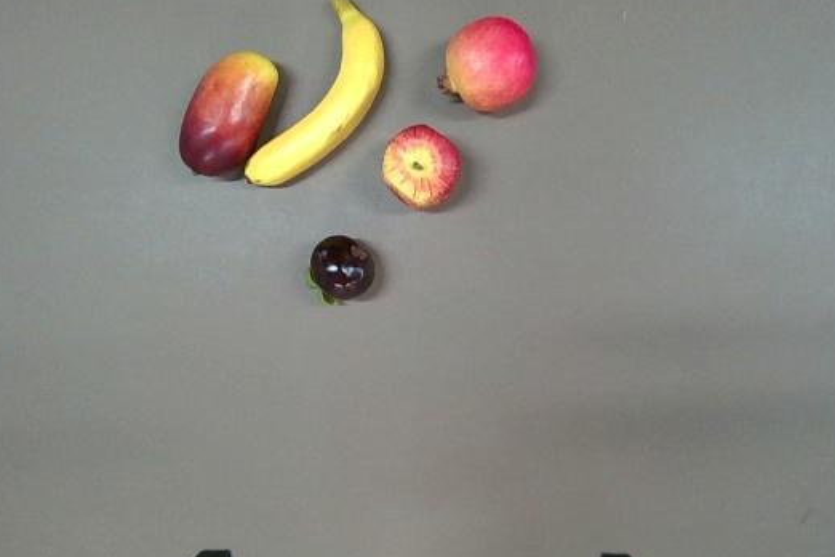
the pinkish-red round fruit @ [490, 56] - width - 0.078 meters
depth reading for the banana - 0.562 meters
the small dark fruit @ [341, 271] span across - 0.060 meters
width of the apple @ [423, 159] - 0.070 meters
